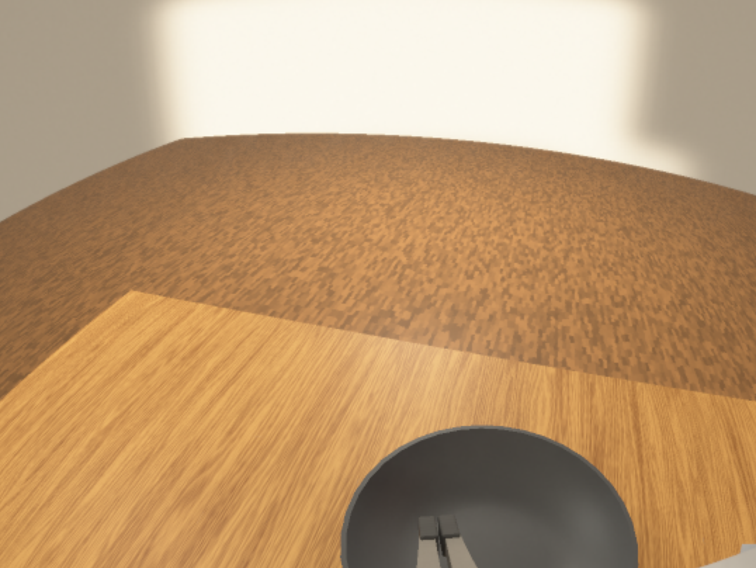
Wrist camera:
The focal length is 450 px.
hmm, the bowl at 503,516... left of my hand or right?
Right
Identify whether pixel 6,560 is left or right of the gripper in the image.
Left
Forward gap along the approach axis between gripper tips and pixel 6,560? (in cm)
4.7 centimetres
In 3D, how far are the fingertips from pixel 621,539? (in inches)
5.5 inches
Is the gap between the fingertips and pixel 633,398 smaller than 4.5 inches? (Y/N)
N
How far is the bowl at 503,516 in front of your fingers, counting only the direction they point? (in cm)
10.5 centimetres
